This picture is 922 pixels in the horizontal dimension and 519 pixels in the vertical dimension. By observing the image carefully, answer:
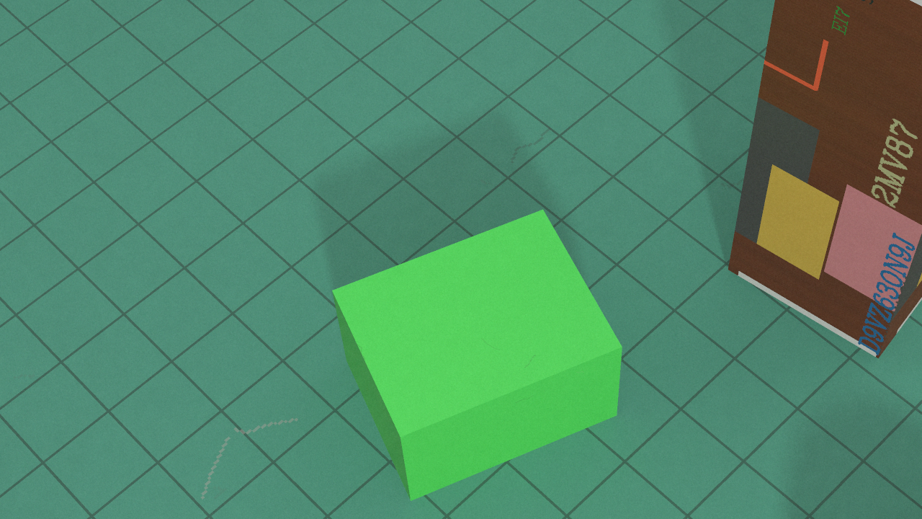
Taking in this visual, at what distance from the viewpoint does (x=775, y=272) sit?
0.320 meters

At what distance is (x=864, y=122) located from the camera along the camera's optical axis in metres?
0.270

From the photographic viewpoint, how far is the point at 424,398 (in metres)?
0.288

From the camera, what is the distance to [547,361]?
11.45 inches

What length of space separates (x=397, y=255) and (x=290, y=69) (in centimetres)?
5.8

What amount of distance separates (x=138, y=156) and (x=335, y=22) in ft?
0.186

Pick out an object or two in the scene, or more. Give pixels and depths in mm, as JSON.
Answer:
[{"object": "block", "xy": [479, 352], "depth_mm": 293}]

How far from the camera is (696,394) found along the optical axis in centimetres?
31.6

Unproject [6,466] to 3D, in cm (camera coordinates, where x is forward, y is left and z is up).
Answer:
(31.4, 8.9, -4.1)

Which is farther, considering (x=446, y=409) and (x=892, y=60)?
(x=446, y=409)

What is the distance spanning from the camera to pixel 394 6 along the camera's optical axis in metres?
0.377

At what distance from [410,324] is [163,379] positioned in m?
0.059

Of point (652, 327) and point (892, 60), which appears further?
point (652, 327)

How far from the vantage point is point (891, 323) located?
30.7 centimetres

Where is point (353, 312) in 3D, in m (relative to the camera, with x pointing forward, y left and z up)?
(0.299, 0.020, -0.010)

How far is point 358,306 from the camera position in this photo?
0.299 meters

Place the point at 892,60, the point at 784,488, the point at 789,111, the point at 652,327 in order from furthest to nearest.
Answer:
the point at 652,327
the point at 784,488
the point at 789,111
the point at 892,60
